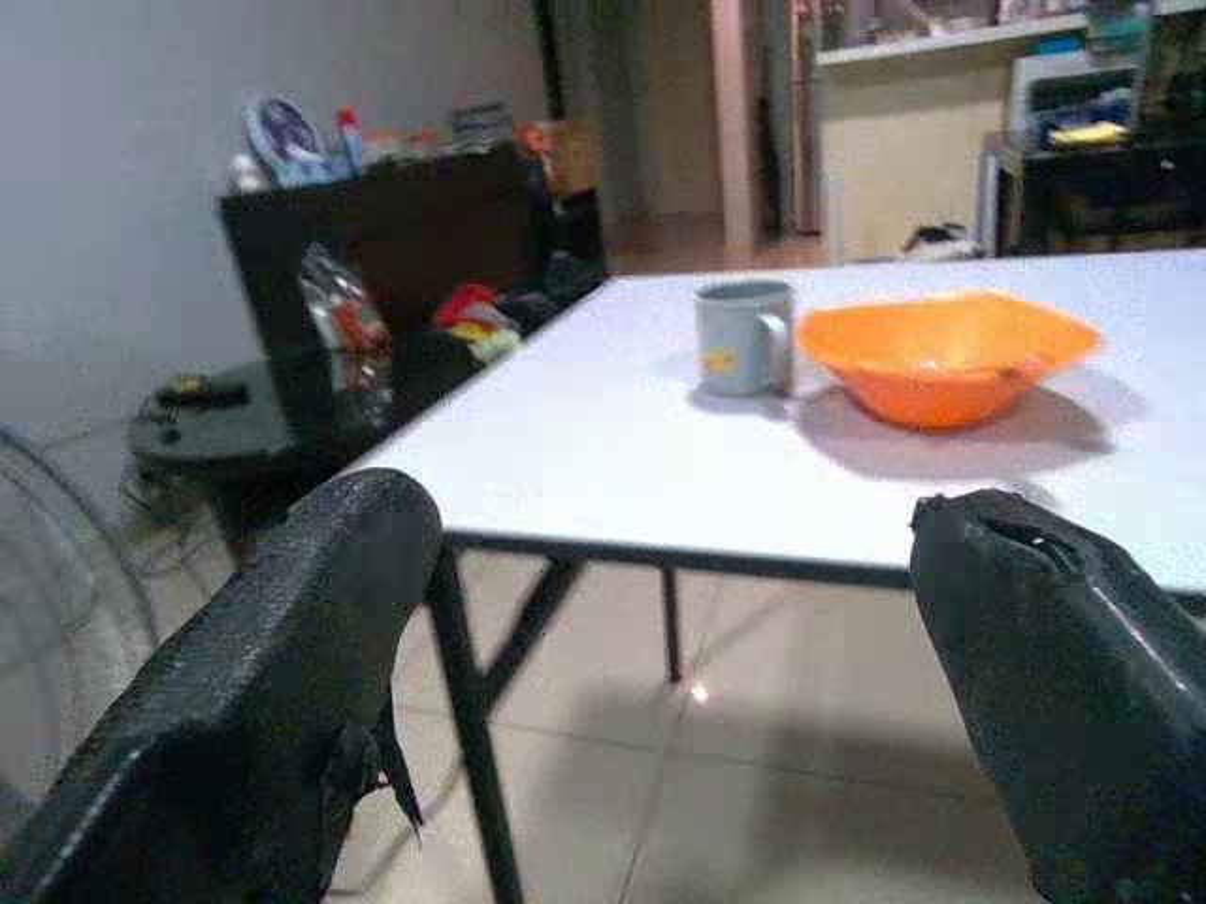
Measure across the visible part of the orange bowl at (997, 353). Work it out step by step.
Actual size: about 15.7 cm
Edge pixels: (836, 376), (1099, 340)
Size in pixels = sqrt((1099 - 836)^2 + (376 - 340)^2) = 265 px
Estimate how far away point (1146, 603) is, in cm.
6.7
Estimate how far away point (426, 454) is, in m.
0.569
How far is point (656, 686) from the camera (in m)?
1.149
